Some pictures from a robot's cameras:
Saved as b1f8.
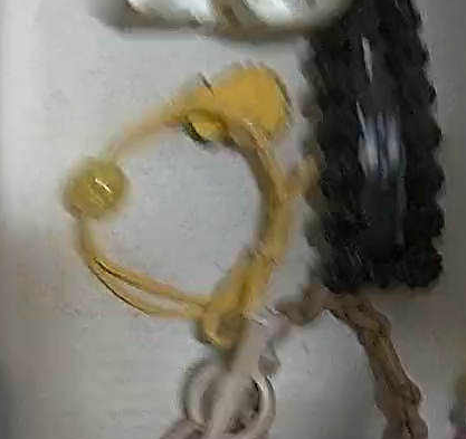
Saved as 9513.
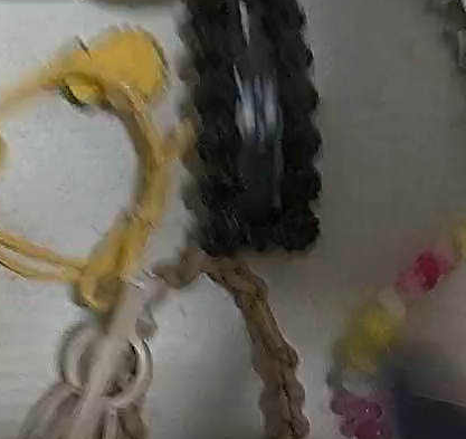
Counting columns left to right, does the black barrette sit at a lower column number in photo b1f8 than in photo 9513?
no
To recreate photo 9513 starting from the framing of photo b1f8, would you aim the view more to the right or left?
right
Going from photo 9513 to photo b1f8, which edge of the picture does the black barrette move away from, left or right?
left
